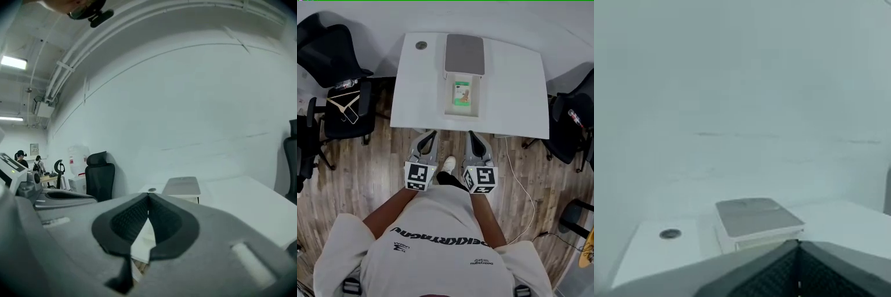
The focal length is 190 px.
> Can you tell how far the grey lid seen at x=757, y=219 is from the camera, in millimetres?
507 millimeters
> Can you tell how far the point at x=712, y=117 is from the camera, in millimetres?
740 millimeters
> Can you tell how far the point at x=844, y=109 is from the camera, in millimetres?
892 millimeters
